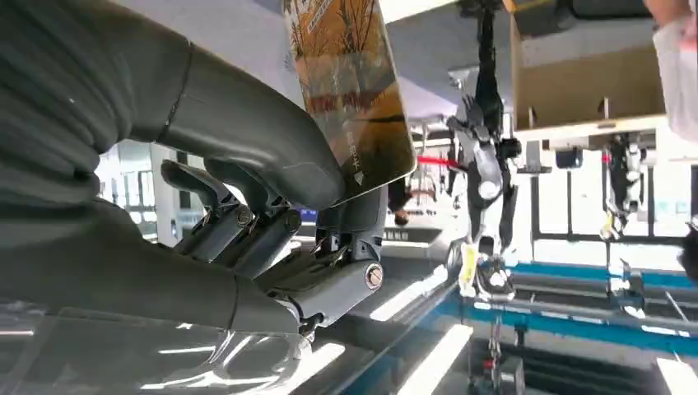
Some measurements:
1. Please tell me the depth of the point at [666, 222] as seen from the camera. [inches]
246.8
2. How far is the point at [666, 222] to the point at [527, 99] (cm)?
599.2
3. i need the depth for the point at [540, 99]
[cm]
235.2
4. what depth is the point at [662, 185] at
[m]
6.279
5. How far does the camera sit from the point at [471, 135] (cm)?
179.0
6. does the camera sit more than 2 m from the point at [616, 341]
yep
